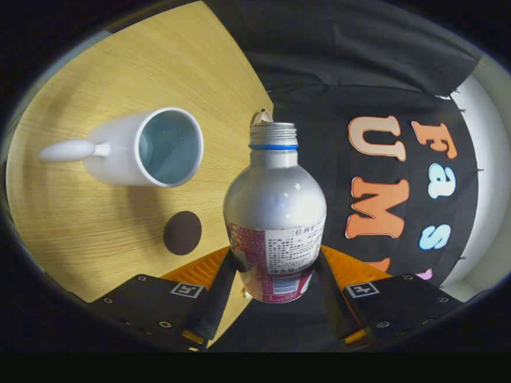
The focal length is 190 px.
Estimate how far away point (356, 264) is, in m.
0.103
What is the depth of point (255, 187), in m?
0.101
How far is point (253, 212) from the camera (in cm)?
9.7
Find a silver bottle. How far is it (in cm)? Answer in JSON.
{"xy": [274, 209], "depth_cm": 9.5}
